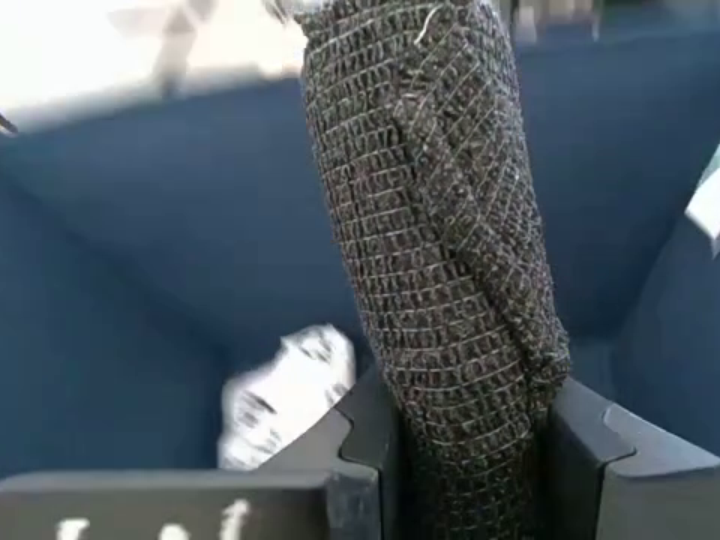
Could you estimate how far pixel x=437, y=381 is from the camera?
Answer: approximately 72 mm
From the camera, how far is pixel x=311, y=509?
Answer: approximately 36 mm
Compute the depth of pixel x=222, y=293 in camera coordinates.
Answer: approximately 352 mm
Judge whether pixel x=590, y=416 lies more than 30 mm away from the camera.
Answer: yes
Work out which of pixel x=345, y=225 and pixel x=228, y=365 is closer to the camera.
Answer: pixel x=345, y=225
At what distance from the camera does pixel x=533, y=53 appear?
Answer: approximately 198 mm
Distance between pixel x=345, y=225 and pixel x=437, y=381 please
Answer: approximately 28 mm
